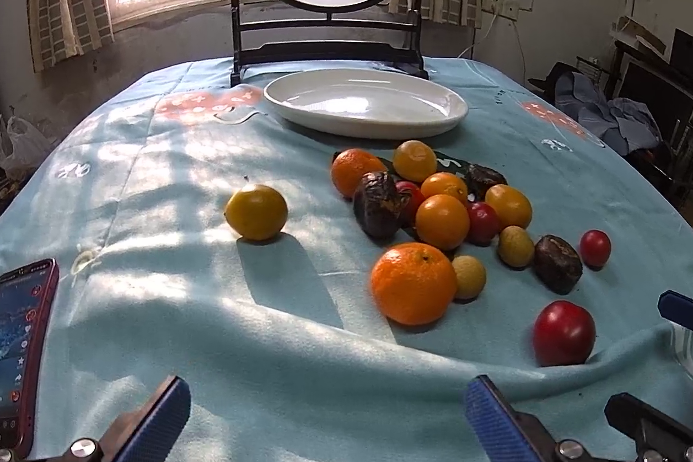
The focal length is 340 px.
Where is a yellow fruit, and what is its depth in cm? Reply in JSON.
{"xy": [257, 210], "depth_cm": 21.0}
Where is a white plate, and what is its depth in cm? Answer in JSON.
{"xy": [342, 101], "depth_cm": 41.2}
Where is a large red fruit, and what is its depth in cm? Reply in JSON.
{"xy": [563, 338], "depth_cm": 14.3}
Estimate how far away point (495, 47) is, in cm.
102.3
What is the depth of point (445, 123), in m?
0.309
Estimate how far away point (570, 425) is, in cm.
13.0
